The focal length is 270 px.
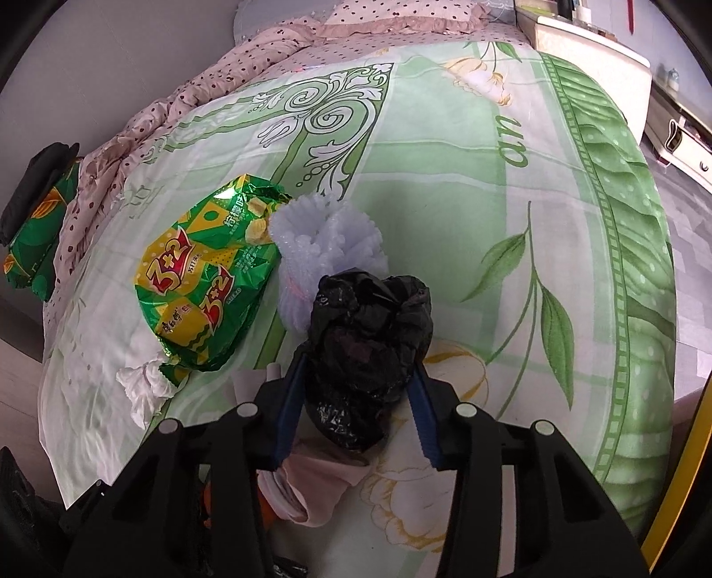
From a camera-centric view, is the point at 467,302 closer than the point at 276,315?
Yes

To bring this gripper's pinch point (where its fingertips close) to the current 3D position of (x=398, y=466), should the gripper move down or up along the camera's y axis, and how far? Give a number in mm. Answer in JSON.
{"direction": "down", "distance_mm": 50}

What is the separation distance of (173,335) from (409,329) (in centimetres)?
13.9

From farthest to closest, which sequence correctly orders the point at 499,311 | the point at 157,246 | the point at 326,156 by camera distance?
1. the point at 326,156
2. the point at 157,246
3. the point at 499,311

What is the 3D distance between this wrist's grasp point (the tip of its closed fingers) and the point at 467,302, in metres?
0.068

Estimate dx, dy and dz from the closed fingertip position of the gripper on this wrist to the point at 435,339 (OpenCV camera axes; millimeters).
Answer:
(40, -10, 10)

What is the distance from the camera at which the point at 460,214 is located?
172mm

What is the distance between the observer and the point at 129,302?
25.9cm

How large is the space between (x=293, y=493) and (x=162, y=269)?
172mm

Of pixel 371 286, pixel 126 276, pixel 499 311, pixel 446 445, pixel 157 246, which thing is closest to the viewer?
pixel 446 445

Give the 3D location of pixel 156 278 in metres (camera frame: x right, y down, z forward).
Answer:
(-0.146, -0.008, 0.160)

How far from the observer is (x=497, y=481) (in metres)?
0.047

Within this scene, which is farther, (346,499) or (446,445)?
(346,499)

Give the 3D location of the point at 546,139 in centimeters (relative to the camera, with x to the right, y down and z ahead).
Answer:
(17.0, -13.4, 17.4)

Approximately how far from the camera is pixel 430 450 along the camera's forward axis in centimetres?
6.9

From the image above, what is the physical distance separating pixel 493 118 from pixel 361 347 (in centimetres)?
24.2

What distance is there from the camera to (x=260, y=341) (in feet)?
0.610

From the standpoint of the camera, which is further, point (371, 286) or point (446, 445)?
point (371, 286)

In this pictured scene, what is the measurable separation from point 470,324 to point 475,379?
0.030m

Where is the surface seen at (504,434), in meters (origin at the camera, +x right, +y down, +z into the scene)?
(0.046, 0.045, 0.067)

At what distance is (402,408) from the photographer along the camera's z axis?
0.414ft

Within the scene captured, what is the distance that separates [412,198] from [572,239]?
120mm

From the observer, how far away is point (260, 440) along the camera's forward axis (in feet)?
0.219

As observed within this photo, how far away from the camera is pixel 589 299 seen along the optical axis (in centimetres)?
11.7

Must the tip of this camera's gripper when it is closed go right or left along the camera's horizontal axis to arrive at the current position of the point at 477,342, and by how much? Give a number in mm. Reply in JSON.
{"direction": "right", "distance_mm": 61}

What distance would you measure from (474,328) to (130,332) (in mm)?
340

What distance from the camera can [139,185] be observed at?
0.457 m
